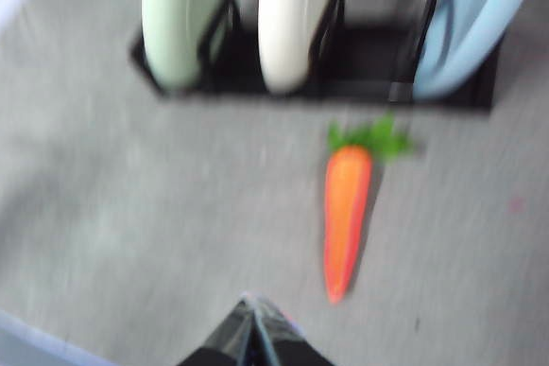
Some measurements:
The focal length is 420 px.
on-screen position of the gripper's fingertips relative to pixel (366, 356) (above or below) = above
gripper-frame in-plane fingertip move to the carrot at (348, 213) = right: 8 cm, then down: 5 cm
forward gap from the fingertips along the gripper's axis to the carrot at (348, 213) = 24 cm
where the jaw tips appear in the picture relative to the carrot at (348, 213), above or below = below
